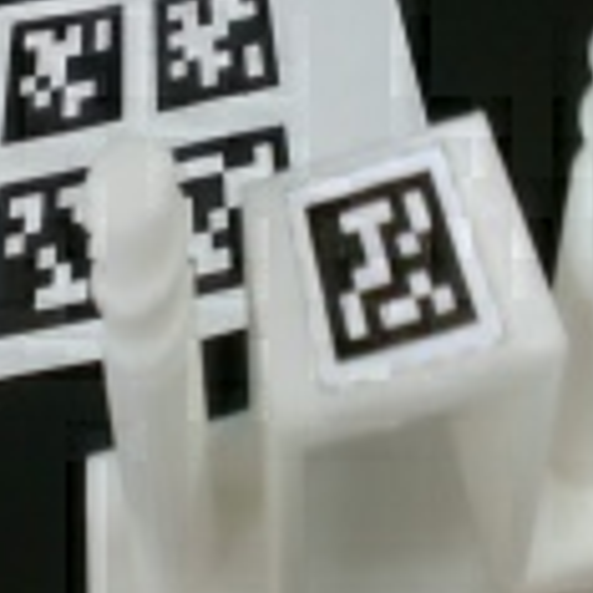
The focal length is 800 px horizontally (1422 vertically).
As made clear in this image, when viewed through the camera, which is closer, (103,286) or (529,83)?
(103,286)

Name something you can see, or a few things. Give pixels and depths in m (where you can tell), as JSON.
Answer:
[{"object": "upright peg", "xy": [144, 296], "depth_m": 0.103}, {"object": "marker board", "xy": [129, 129]}]

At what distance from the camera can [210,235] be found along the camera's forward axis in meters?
0.278

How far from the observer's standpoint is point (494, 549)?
0.432ft

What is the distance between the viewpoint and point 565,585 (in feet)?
0.428

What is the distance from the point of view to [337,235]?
119 mm

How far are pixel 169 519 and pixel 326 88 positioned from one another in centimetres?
20.4

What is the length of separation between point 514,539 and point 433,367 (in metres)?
0.027

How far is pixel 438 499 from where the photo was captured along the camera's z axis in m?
0.145

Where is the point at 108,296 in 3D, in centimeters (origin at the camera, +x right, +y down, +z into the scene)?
(-2.5, 0.0, 10.4)

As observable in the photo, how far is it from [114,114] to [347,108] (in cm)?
9.0

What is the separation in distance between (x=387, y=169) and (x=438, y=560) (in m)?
0.049

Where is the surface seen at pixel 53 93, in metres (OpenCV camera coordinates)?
(-0.098, -0.046, 0.317)

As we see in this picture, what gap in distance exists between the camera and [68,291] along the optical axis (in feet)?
0.876

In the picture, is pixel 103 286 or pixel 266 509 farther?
pixel 266 509

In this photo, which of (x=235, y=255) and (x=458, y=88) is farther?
(x=458, y=88)

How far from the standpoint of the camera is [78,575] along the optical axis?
217 millimetres

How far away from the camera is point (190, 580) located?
0.127m
